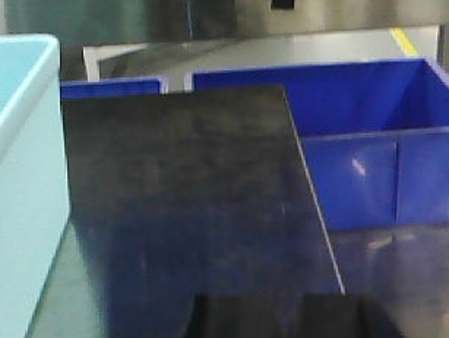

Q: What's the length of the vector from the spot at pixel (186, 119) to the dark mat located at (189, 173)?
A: 0.087 m
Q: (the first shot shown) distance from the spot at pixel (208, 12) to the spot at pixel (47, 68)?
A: 0.220 m
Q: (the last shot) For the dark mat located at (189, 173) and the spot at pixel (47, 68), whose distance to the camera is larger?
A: The dark mat located at (189, 173)
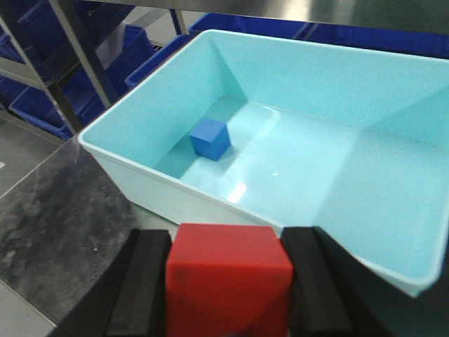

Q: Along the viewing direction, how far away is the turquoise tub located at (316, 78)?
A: 0.415 m
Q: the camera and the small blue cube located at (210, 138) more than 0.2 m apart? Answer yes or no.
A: Yes
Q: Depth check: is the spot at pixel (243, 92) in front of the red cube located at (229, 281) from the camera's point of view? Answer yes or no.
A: No
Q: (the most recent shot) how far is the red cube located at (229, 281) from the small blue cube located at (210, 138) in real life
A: 0.321 m
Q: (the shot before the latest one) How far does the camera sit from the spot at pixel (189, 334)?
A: 0.104 m
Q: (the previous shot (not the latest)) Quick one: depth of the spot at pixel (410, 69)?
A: 1.335 m
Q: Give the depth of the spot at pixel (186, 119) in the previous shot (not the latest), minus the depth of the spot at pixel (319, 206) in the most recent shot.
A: 0.192 m
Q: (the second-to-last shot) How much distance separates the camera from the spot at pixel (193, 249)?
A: 0.391 m
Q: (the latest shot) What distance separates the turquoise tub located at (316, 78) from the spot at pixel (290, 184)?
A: 0.133 m
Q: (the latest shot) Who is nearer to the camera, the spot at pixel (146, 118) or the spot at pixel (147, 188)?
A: The spot at pixel (147, 188)
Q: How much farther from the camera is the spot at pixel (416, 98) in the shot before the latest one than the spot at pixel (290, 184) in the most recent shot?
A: 0.955 m
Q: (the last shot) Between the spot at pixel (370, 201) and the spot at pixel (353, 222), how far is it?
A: 0.032 m
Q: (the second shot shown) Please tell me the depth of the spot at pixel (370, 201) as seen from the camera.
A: 0.349 m
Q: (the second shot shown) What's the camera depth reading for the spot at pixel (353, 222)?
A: 0.336 m
